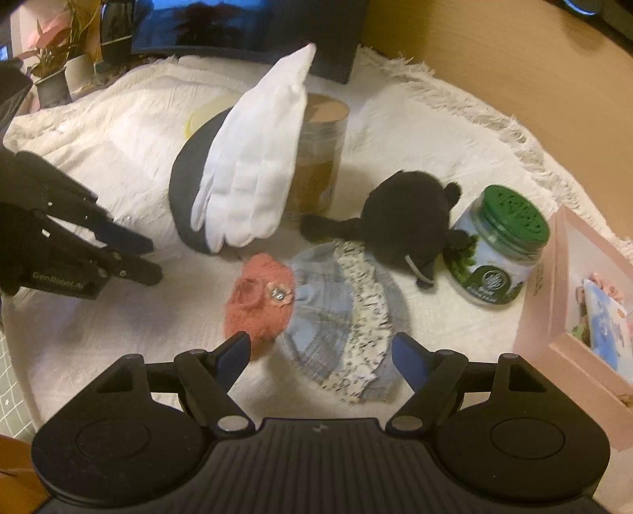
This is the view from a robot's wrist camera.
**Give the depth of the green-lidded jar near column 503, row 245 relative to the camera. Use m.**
Roughly 0.179 m.

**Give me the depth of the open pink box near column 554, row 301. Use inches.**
I'd estimate 6.7 in.

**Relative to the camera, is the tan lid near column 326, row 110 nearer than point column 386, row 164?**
Yes.

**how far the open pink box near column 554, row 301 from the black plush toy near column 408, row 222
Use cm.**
It's about 13.2 cm.

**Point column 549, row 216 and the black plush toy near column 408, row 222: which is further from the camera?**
Point column 549, row 216, by depth.

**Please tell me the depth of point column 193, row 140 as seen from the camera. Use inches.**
9.7 in from the camera.

